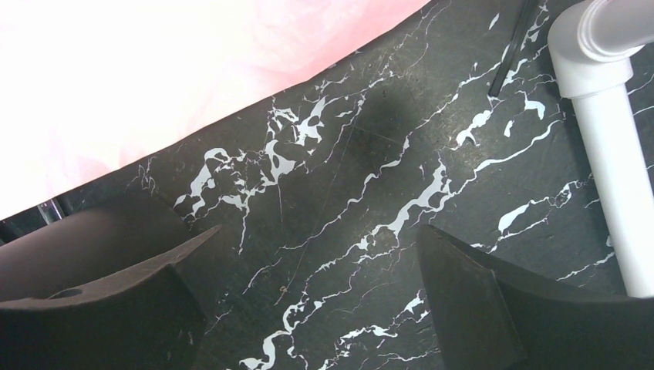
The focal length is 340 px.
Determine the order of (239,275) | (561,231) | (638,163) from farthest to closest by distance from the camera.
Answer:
(239,275), (561,231), (638,163)

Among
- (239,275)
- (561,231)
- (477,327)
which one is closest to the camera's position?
(477,327)

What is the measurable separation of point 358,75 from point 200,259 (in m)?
0.170

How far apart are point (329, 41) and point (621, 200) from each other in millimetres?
208

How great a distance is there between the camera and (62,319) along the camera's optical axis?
0.055 meters

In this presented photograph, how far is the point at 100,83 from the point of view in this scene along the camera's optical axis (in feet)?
0.804

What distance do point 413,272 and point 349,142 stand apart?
4.51 inches

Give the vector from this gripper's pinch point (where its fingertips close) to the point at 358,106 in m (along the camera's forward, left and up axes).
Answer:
(0.089, -0.030, 0.076)

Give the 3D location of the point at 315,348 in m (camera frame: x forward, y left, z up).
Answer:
(0.299, 0.011, -0.144)

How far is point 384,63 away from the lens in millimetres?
227

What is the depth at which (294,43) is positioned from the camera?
223mm

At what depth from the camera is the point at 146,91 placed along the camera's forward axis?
0.796 feet

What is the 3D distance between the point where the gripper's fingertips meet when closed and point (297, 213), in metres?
0.119

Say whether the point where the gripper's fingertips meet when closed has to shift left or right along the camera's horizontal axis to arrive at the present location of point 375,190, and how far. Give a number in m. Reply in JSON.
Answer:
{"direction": "right", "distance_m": 0.044}

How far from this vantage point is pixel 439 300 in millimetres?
120

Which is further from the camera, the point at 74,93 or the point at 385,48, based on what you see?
the point at 74,93

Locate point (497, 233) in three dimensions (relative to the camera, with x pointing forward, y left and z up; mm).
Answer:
(245, -125, -33)

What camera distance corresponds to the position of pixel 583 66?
18.1cm

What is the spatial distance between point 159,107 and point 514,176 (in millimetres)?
258

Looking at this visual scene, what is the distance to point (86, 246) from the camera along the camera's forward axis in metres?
0.205

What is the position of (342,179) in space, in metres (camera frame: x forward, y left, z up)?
(0.254, -0.012, 0.006)

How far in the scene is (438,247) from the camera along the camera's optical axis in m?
0.119

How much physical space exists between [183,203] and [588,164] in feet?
1.001

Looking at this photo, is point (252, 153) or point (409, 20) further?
point (252, 153)

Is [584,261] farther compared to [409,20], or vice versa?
[584,261]

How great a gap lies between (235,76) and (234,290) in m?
0.183

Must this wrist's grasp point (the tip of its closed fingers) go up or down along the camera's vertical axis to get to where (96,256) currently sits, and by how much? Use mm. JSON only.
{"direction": "down", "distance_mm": 24}
